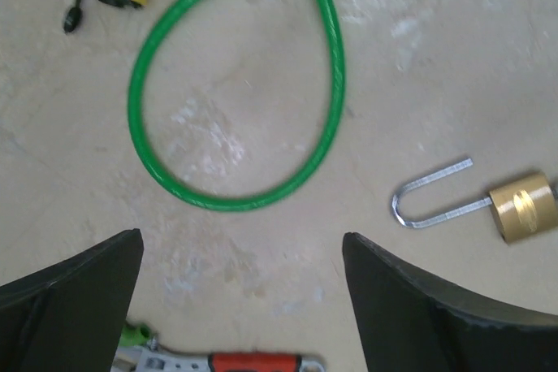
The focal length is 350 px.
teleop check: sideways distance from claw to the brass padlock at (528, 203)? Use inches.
9.5 in to the right
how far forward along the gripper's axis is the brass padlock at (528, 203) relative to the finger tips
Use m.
0.103 m
